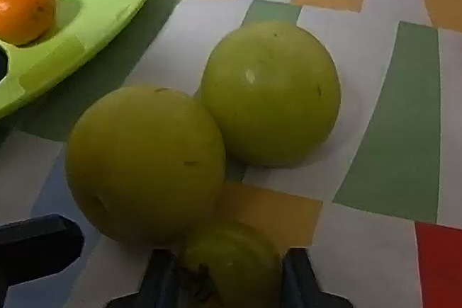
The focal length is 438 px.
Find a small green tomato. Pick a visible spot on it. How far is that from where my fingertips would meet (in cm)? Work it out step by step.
Where the fingertips would meet: pixel (231, 264), depth: about 12.9 cm
Small green tomato: pixel (233, 271), depth: about 10.9 cm
Forward = object depth - fingertip depth = 10.9 - 12.9 = -2.0 cm
Right of the fingertips: about 0.0 cm
Down from the fingertips: about -0.4 cm
Distance = sqrt(forward^2 + right^2 + down^2) = sqrt((-2.0)^2 + 0.0^2 + (-0.4)^2) = 2.0 cm
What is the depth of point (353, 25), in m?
0.205
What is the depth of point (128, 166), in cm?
11.1
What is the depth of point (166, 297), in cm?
9.9
